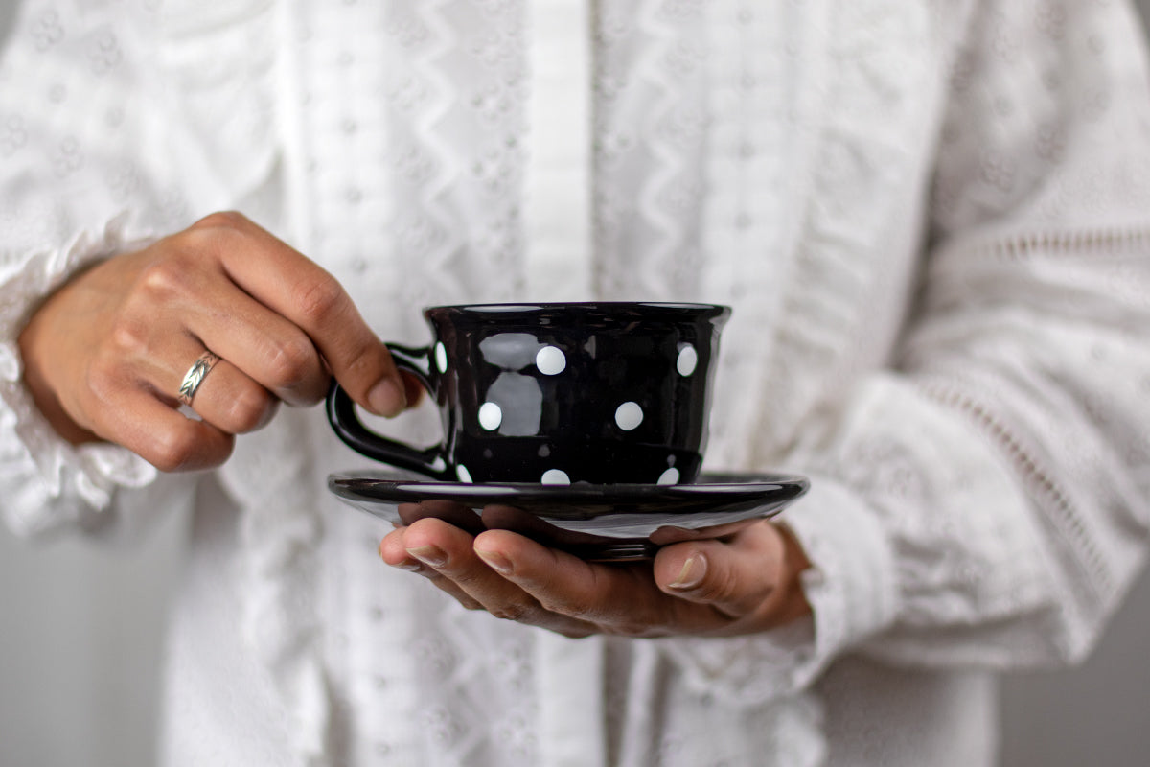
From the lens, the cup rim is about 397 mm away.
The black saucer is at a depth of 352 mm.
The span of the black saucer along its longest direction is 138 mm.
